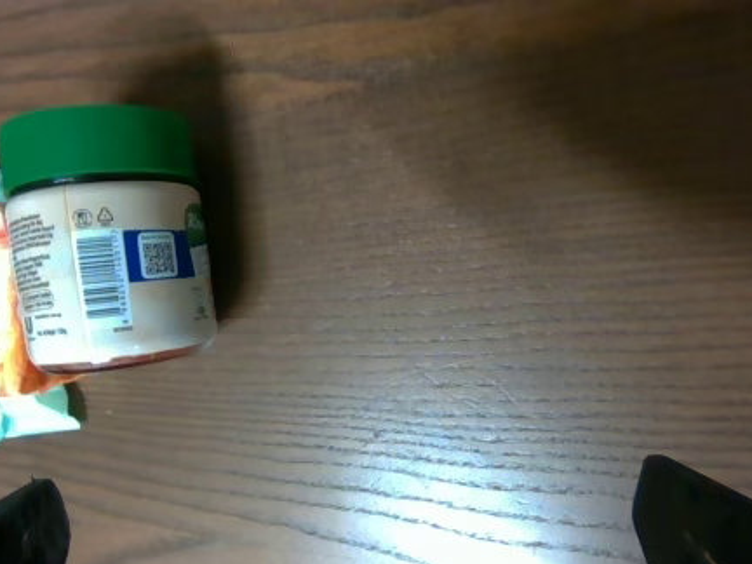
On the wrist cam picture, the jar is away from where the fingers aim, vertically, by 1 inch up.
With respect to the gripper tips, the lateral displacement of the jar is 3 inches left.
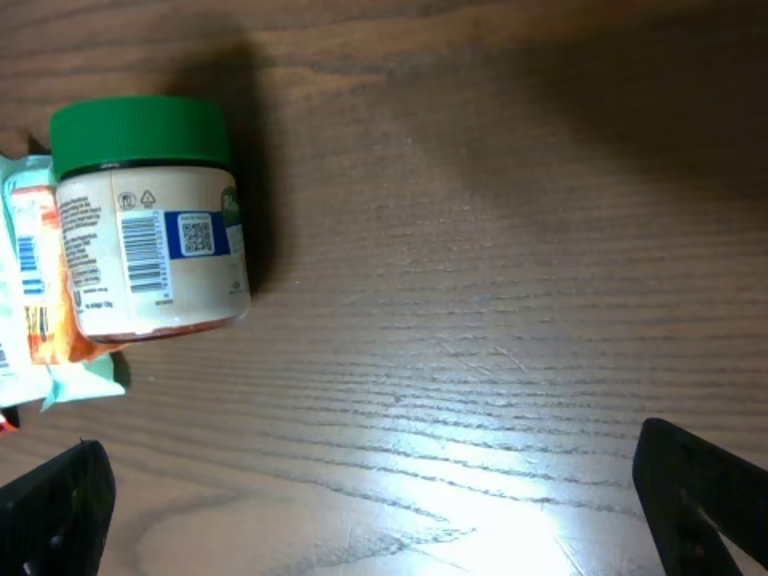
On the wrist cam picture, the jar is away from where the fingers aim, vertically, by 1 inch up.
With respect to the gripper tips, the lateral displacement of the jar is 3 inches left.
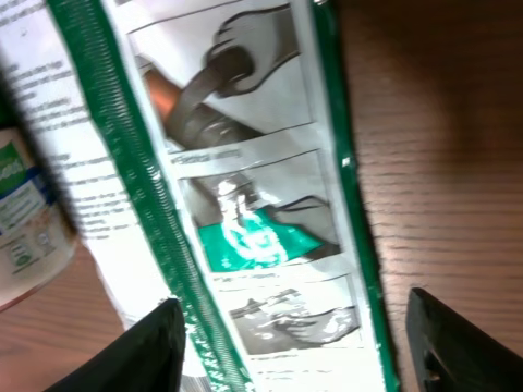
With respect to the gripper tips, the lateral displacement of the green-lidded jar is 4 inches left.
